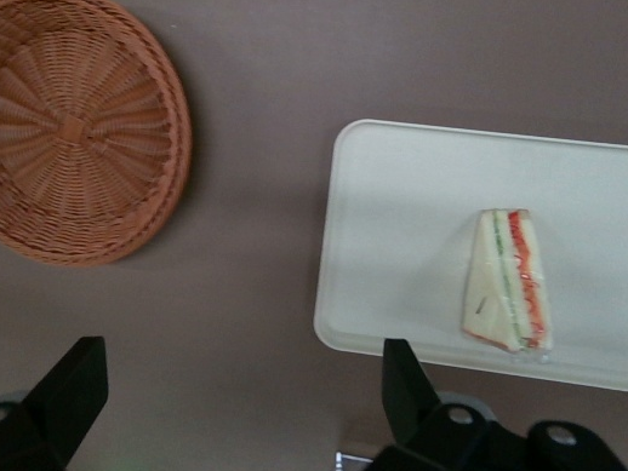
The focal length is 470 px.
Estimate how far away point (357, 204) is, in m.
0.52
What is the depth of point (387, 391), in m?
0.14
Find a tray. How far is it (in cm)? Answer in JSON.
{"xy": [414, 185], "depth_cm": 50.4}
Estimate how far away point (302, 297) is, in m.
0.55
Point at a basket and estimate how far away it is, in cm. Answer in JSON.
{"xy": [60, 122], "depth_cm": 52.7}
